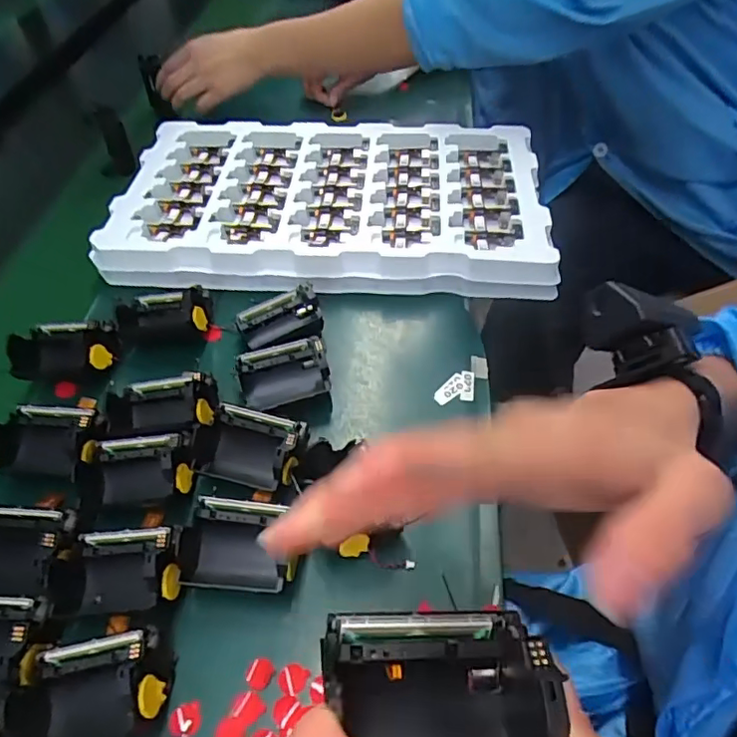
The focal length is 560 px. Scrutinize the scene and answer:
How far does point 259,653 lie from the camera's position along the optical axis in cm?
32.9

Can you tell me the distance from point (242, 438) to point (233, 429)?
1.0cm

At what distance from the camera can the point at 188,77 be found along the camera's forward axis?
713mm

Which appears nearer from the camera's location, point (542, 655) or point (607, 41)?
point (542, 655)

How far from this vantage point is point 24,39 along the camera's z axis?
1.399m

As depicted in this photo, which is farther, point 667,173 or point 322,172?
point 667,173

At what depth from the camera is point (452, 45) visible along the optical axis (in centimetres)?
62.3

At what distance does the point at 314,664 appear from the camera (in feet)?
1.056

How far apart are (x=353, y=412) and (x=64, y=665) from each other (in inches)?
9.48

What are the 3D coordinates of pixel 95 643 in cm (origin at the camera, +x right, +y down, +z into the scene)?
(-15.3, 15.4, 31.1)

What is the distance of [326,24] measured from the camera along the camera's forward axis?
63.8 centimetres

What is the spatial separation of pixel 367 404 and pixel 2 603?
263 mm

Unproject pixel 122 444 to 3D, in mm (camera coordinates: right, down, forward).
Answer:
(-173, 54, 394)

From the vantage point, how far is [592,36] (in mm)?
605

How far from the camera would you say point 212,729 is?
306mm

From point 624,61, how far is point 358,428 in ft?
1.809

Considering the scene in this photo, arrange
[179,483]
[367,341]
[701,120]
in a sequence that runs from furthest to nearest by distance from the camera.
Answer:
[701,120] > [367,341] > [179,483]

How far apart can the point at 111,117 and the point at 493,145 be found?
45.3cm

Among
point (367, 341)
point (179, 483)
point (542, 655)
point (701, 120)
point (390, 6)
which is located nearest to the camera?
point (542, 655)

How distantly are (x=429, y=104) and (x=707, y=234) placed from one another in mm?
407

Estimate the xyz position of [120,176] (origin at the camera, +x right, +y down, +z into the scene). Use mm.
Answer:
(-301, -232, 674)

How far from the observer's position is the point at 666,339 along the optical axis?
28.0 centimetres

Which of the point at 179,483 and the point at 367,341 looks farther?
the point at 367,341
